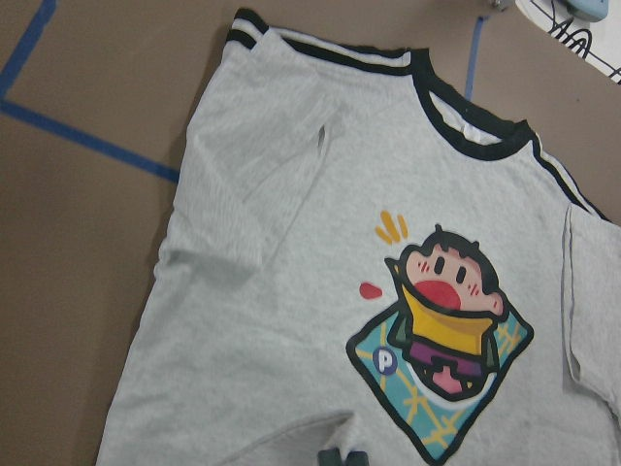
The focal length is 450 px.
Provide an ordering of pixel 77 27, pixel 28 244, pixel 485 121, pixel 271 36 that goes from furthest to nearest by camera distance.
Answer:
pixel 485 121 > pixel 271 36 > pixel 77 27 > pixel 28 244

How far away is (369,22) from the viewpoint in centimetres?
51.4

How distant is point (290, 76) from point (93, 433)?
0.339 meters

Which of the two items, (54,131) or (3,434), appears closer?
(3,434)

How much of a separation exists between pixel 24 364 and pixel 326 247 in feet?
0.791

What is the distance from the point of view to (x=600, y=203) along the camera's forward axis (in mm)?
600

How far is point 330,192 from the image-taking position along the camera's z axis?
424 millimetres

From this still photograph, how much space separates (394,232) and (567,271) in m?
0.240

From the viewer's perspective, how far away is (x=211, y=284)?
0.352 metres

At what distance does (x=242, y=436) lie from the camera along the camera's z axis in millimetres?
326

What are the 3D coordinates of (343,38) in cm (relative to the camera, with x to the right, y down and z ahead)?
(3.5, -21.4, 48.9)

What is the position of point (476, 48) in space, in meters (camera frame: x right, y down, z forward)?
(0.212, -0.239, 0.575)

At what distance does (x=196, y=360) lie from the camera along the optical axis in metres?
0.332

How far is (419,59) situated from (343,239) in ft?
0.828

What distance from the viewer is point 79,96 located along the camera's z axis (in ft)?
1.166

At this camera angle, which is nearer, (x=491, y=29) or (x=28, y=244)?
(x=28, y=244)

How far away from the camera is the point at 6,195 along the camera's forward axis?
315 millimetres

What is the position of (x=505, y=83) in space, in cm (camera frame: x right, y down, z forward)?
(25.2, -19.8, 58.6)

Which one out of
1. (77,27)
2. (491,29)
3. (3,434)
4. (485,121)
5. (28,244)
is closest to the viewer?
(3,434)

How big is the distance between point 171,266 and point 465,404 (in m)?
0.292

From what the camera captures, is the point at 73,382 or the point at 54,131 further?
the point at 54,131

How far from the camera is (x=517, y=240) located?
1.673ft

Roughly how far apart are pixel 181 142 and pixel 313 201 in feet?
0.412
